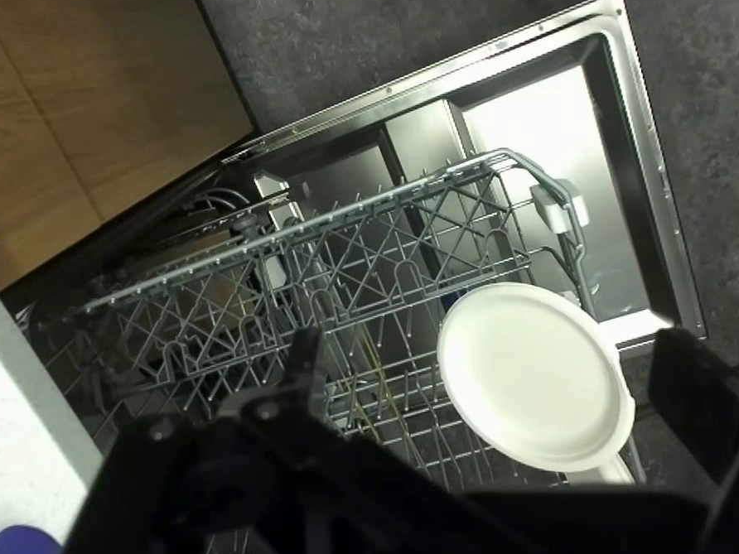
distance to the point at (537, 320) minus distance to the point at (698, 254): -689 mm
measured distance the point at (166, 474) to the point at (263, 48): 1162 mm
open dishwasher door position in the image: (553, 114)
